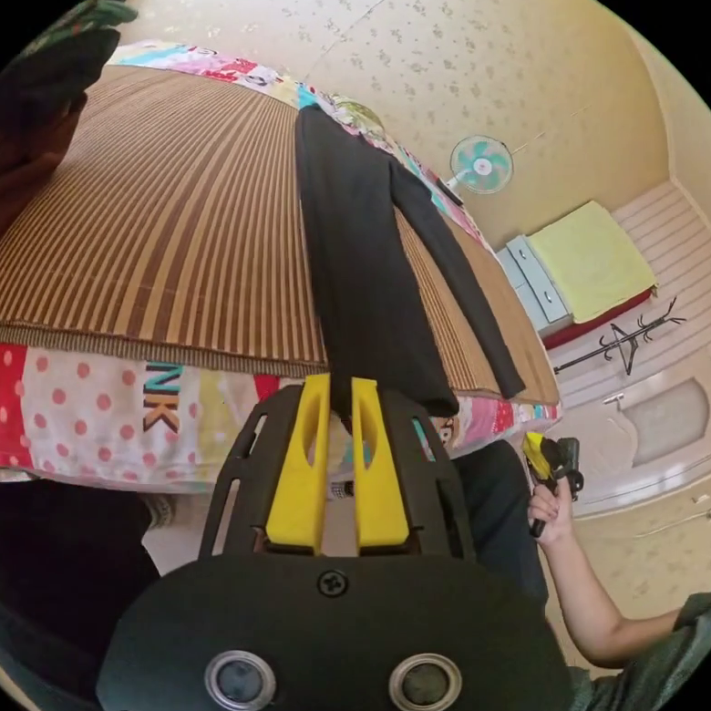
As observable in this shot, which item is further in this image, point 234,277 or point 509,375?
point 509,375

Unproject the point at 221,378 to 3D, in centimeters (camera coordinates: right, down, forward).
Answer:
(-12.3, 1.9, 21.6)

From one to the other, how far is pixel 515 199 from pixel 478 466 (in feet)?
10.098

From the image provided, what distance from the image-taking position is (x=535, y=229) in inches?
105.10

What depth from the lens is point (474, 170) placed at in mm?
1664

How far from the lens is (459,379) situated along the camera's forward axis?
51.0 cm

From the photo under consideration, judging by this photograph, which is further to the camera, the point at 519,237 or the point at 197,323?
the point at 519,237

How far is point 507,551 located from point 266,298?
2.120 feet

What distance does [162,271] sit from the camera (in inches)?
8.33

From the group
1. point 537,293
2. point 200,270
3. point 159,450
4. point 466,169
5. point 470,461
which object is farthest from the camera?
point 537,293

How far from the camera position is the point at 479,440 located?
1.840 feet

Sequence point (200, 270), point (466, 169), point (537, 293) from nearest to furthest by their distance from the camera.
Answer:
1. point (200, 270)
2. point (466, 169)
3. point (537, 293)

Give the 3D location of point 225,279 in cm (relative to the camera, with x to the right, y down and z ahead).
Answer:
(-14.1, -8.7, 25.8)

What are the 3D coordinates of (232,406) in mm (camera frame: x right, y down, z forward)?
(-113, 45, 217)

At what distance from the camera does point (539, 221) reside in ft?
8.415

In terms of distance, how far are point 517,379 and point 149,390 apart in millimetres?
897

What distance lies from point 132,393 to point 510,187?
129.62 inches

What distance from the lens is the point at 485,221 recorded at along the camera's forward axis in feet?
8.532

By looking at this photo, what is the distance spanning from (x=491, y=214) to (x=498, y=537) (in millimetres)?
3179

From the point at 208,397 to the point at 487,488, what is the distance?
0.600m

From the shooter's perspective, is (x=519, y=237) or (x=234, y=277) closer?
(x=234, y=277)

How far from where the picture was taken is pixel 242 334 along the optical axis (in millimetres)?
241

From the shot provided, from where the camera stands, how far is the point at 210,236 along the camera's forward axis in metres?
0.267
